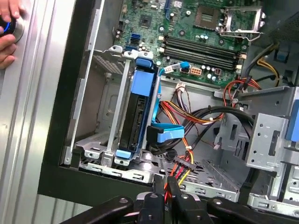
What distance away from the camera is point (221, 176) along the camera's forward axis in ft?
0.86

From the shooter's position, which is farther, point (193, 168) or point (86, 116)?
point (86, 116)

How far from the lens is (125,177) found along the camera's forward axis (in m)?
0.20

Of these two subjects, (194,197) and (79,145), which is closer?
(194,197)

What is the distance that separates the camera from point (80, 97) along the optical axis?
20.0 centimetres

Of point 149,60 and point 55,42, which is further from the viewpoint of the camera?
point 55,42

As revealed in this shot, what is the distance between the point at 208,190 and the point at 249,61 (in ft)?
0.89

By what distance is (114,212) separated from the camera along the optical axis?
9.6 cm

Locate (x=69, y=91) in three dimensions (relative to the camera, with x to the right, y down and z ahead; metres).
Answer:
(-0.084, -0.024, 0.194)

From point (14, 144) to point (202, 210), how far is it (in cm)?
41.5

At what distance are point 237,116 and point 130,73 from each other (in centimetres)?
17.1

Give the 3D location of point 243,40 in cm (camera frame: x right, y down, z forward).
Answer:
(17.6, -13.8, 34.3)

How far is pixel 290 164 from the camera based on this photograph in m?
0.20

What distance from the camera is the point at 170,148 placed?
30.2 centimetres

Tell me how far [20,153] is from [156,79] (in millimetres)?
338

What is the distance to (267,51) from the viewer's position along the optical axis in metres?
0.33

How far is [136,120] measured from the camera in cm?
21.5
